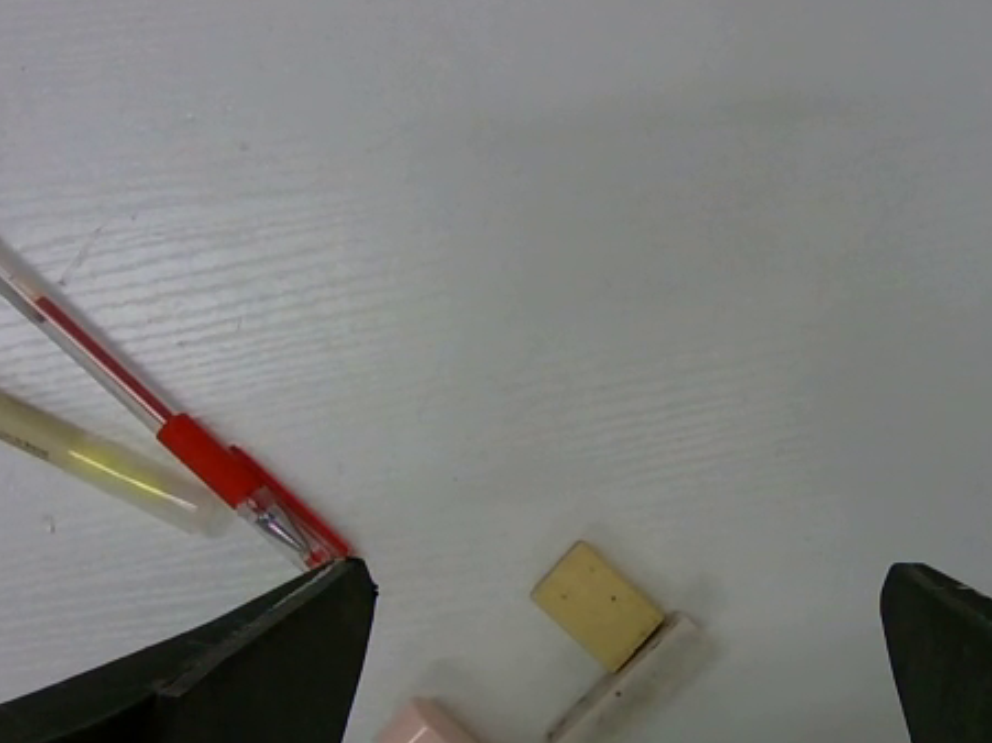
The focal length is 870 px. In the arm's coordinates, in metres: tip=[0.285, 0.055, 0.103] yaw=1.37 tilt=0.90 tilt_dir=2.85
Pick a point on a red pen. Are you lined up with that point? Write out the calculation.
Red pen: at (225, 469)
Spot straight below the gripper: (589, 548)
Offset right in the picture ≈ -0.099 m
Offset up in the picture ≈ 0.022 m
Picture right, in the arm's axes = (cos(yaw), sin(yaw)) = (cos(1.37), sin(1.37)) = (0.199, 0.980)
Picture up, in the arm's axes = (-sin(yaw), cos(yaw)) = (-0.980, 0.199)
Move = offset right × picture right + offset up × picture up = -0.099 × (0.199, 0.980) + 0.022 × (-0.980, 0.199) = (-0.041, -0.093) m
Target = tip + move = (0.285, 0.055) + (-0.041, -0.093) = (0.244, -0.038) m
Length of the move = √((-0.041)² + (-0.093)²) = 0.102 m
Lined up (within 0.02 m)? 0.102 ≥ 0.02, so no
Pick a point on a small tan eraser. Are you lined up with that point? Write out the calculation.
Small tan eraser: at (588, 596)
Spot straight below the gripper: (589, 548)
Offset right in the picture ≈ 0.000 m
Offset up in the picture ≈ -0.013 m
Picture right, in the arm's axes = (cos(yaw), sin(yaw)) = (cos(1.37), sin(1.37)) = (0.199, 0.980)
Picture up, in the arm's axes = (-sin(yaw), cos(yaw)) = (-0.980, 0.199)
Move = offset right × picture right + offset up × picture up = 0.000 × (0.199, 0.980) + (-0.013) × (-0.980, 0.199) = (0.013, -0.003) m
Target = tip + move = (0.285, 0.055) + (0.013, -0.003) = (0.298, 0.052) m
Length of the move = √(0.013² + (-0.003)²) = 0.013 m
Lined up (within 0.02 m)? 0.013 < 0.02, so yes
